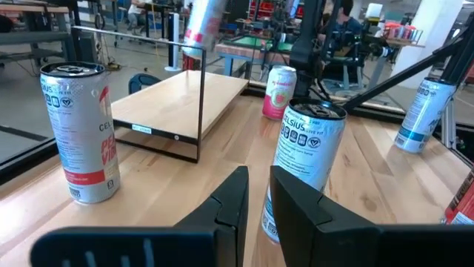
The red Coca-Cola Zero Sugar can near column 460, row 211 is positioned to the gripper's right.
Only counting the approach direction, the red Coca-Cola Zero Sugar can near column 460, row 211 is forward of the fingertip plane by fifteen centimetres.
